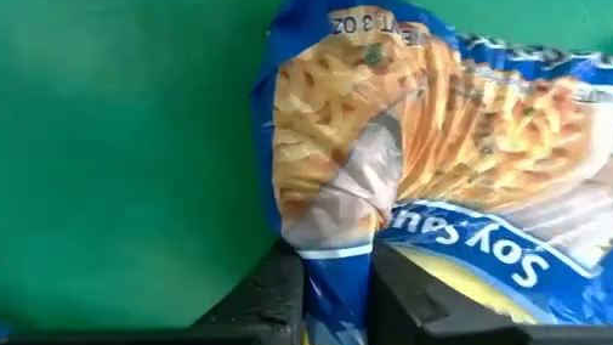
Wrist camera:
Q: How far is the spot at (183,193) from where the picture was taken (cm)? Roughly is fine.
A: Roughly 11 centimetres from the viewpoint.
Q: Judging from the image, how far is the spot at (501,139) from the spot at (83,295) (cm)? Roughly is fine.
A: About 12 centimetres apart.
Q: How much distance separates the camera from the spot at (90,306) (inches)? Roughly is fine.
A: Roughly 5 inches.
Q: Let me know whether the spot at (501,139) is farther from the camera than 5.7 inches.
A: nope
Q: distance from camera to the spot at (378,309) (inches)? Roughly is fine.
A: I'd say 3 inches.
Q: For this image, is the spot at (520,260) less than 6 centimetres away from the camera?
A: nope
